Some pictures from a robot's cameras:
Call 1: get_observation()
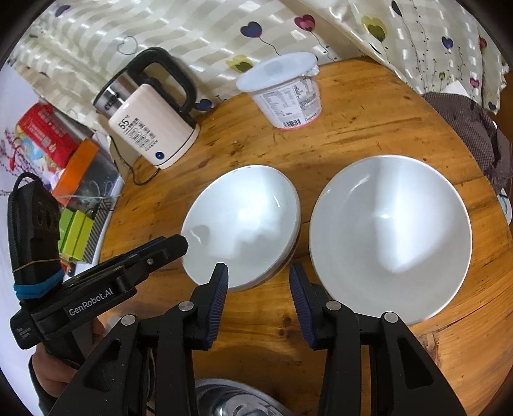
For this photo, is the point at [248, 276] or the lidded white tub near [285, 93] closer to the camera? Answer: The point at [248, 276] is nearer.
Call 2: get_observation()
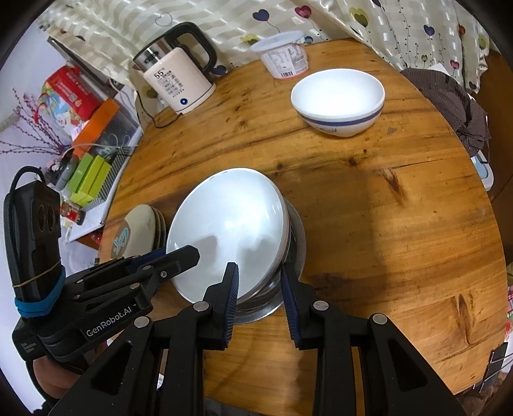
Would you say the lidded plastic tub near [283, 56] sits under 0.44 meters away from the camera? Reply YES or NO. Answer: YES
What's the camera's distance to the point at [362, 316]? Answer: Estimated at 0.134 meters.
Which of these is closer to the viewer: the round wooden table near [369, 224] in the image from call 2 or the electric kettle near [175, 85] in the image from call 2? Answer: It's the round wooden table.
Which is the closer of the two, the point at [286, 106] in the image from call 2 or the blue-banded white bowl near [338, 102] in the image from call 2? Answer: the blue-banded white bowl near [338, 102] in the image from call 2
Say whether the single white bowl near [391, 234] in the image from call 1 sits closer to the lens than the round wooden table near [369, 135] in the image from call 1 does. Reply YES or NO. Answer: YES
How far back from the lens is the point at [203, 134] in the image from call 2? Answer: Estimated at 0.362 meters.
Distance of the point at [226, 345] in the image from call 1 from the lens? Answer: 0.166 meters from the camera.
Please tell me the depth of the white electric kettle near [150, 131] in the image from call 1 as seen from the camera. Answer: Close to 0.322 meters.
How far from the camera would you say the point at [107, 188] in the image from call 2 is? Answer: About 0.523 meters.
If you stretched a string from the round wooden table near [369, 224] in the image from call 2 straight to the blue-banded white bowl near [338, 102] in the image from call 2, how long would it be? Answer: Straight line: 0.161 meters.
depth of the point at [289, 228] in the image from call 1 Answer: The depth is 0.128 meters.
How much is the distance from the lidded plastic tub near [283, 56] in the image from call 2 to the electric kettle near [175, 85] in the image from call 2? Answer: About 0.285 meters.
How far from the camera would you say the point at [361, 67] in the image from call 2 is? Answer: That's 0.263 meters.
